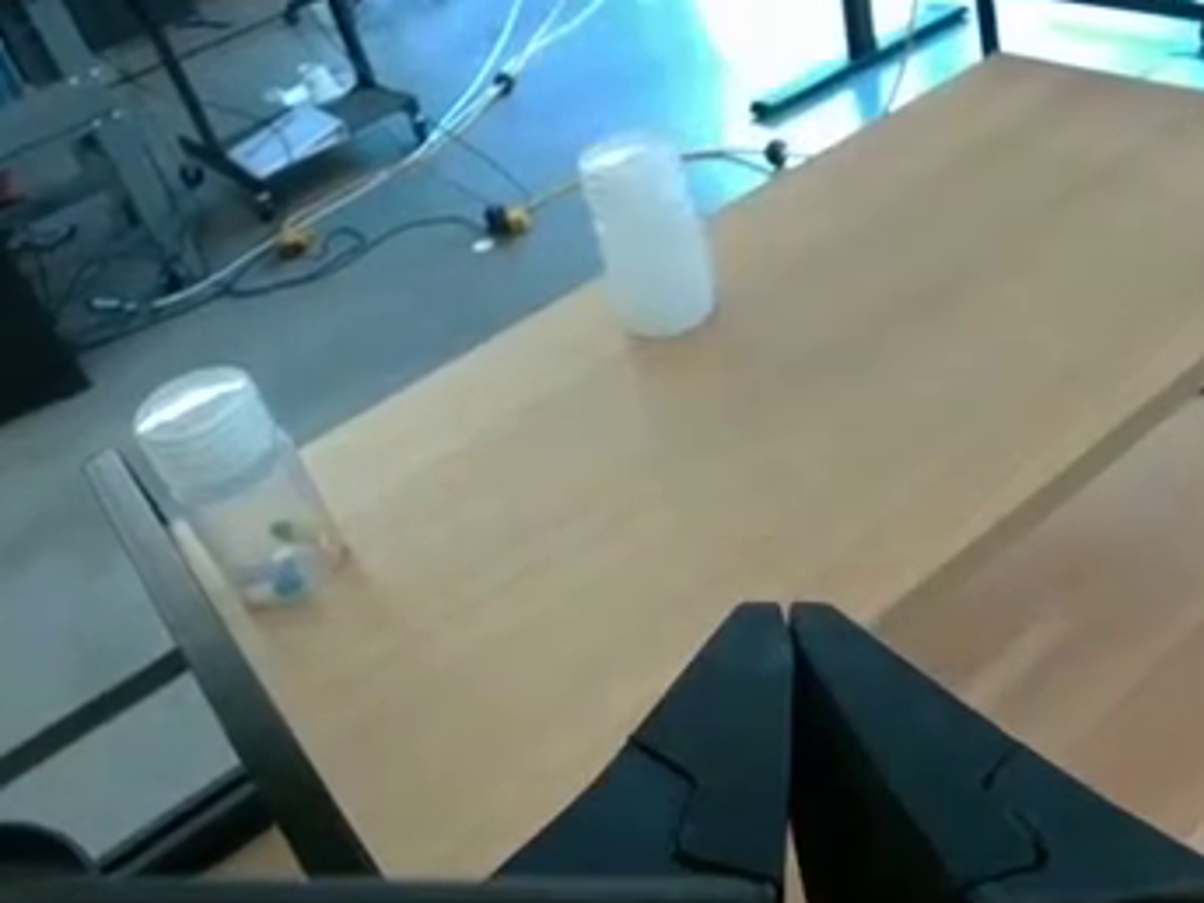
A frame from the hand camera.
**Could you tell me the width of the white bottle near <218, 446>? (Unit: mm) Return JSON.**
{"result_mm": 34}

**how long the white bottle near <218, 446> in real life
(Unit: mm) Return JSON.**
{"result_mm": 67}

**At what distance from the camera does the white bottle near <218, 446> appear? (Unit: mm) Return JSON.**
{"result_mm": 297}

